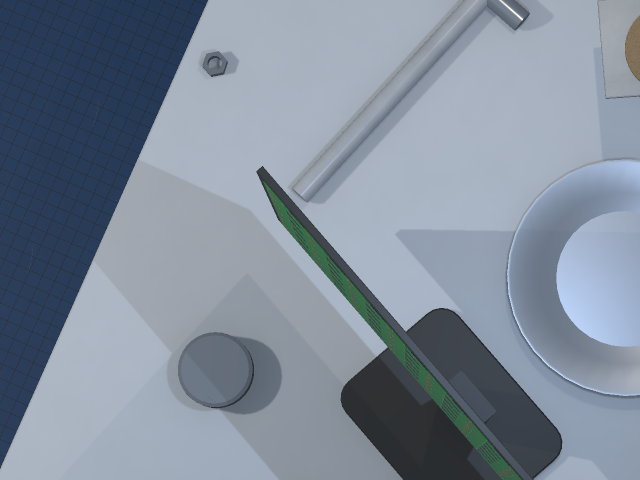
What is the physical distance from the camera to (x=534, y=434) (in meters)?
2.506

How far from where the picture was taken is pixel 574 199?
8.307 feet

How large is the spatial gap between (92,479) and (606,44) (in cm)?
76.0

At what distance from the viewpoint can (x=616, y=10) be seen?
2.420m

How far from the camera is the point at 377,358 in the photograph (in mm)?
2523

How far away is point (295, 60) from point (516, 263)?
35.0 cm

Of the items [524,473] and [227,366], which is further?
[227,366]

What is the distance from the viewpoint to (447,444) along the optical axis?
2.508 metres

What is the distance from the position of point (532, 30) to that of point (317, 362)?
45.9 centimetres

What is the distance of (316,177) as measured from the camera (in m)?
2.535

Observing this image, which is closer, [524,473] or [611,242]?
[524,473]

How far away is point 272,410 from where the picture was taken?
2531 millimetres

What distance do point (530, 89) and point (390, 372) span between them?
1.202ft

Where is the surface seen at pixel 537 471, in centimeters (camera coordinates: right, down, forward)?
(24.6, 26.1, 250.1)

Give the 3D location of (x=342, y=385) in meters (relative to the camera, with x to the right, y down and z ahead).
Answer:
(0.026, 0.166, 2.531)

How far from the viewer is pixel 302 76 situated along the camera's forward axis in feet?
8.449
